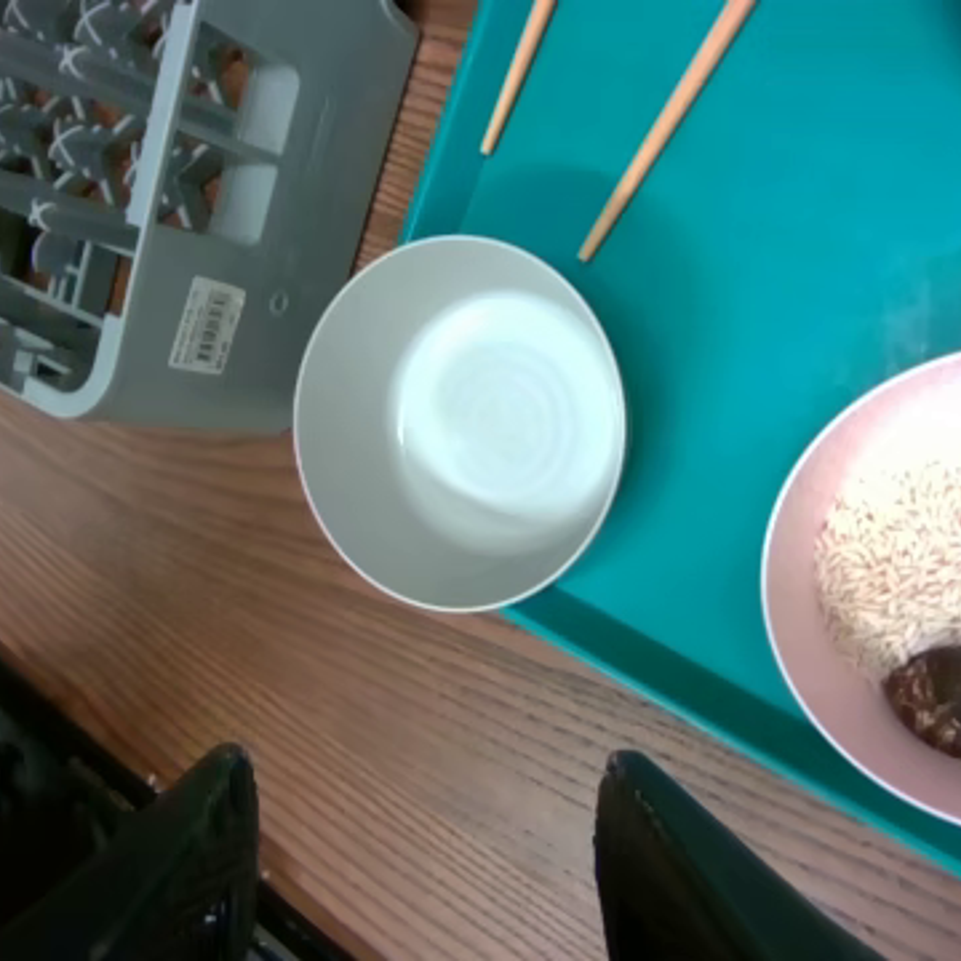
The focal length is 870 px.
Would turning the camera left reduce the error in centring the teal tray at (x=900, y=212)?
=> No
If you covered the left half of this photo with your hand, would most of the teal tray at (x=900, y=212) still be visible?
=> Yes
